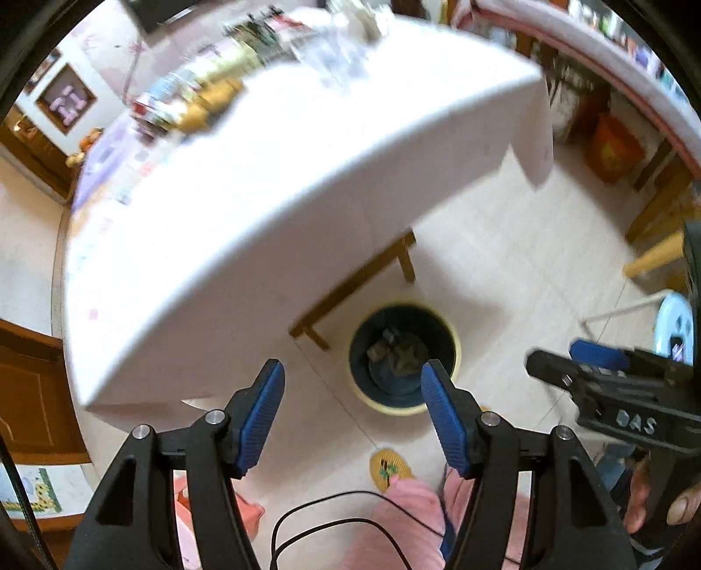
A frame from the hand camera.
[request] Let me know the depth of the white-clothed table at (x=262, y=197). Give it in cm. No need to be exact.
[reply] 18 cm
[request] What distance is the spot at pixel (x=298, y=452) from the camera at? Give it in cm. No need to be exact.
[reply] 72 cm
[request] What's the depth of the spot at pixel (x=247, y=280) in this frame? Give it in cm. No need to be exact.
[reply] 20 cm
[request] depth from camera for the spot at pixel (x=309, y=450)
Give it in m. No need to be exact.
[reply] 0.72 m
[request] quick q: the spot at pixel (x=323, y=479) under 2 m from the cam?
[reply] yes
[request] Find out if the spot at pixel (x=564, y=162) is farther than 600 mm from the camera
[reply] yes
